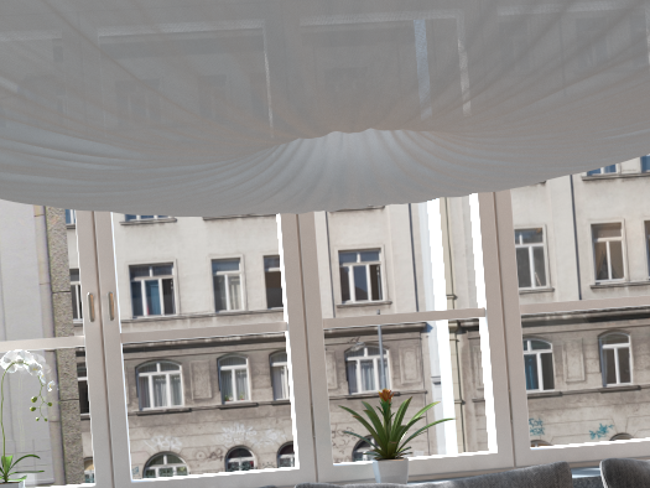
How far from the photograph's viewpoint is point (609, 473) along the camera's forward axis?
3219 millimetres

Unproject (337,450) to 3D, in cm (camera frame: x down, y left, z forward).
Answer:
(1080, -67, 5686)

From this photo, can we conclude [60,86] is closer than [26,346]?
Yes

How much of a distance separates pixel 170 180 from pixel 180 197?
124 millimetres

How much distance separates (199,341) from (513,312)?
5602cm

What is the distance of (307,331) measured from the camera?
3.73 meters

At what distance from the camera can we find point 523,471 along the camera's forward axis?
127 inches

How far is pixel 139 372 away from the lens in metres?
59.3

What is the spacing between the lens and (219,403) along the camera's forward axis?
5845 centimetres

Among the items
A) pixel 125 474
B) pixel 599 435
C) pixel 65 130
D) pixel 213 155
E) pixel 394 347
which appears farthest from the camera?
pixel 394 347

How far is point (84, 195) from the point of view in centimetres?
145

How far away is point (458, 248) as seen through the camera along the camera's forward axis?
54.7 metres

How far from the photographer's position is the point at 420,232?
57.5m

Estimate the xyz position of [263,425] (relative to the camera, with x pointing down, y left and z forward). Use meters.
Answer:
(9.67, 3.29, 57.85)

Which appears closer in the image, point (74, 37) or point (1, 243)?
point (74, 37)

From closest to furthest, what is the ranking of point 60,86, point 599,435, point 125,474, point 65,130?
point 60,86 → point 65,130 → point 125,474 → point 599,435

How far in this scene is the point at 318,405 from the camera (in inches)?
145

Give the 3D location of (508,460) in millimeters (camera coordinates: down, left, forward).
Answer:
(744, -632, 3764)

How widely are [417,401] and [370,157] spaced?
2190 inches

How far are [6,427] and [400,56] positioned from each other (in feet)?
199

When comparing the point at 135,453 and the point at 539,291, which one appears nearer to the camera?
the point at 539,291

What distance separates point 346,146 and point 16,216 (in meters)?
60.6

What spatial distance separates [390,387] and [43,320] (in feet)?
63.0
